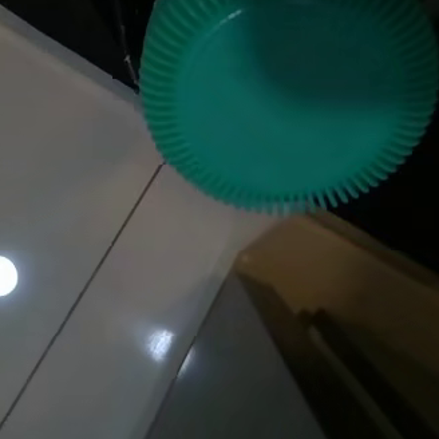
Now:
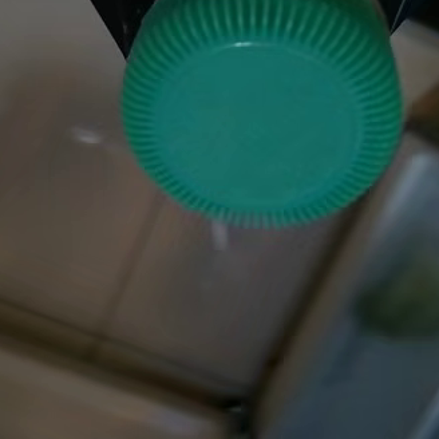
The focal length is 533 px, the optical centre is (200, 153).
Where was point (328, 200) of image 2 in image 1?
on the gripper
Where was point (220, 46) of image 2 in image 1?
moved
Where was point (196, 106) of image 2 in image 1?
moved
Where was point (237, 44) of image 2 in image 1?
moved
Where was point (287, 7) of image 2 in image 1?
moved
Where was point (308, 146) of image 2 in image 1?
moved
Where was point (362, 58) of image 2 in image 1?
on the gripper
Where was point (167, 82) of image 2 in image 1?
moved
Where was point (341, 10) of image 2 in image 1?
on the gripper
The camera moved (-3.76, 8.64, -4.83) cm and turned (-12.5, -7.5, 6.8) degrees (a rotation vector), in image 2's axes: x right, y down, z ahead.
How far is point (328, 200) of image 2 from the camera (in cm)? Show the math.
In image 1: it moves with the camera, so can't triangulate
Estimated depth ~ 7.0 cm
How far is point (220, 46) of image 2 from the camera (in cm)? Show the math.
In image 1: it moved, so can't triangulate
Estimated depth ~ 5.8 cm
